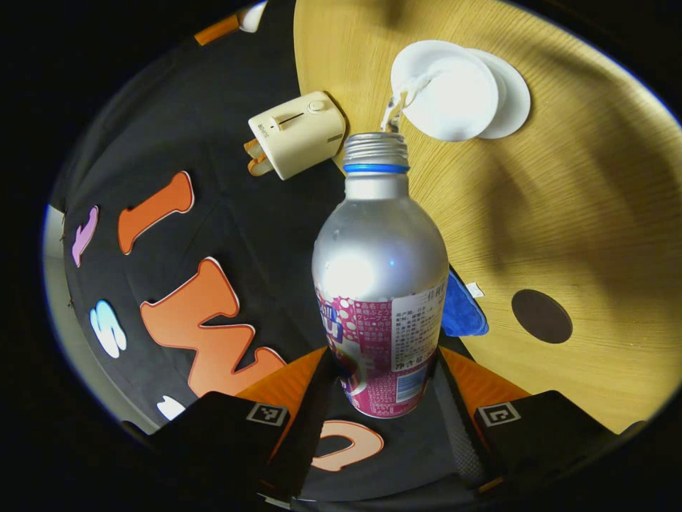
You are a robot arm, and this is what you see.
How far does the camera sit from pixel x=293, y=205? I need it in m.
0.404 m
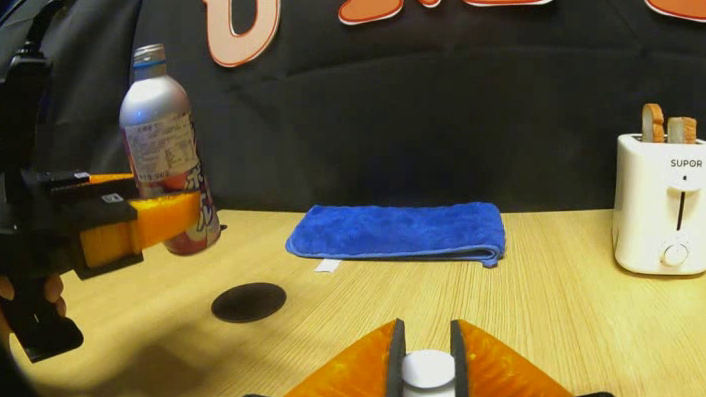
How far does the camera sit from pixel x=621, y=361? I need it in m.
0.136 m
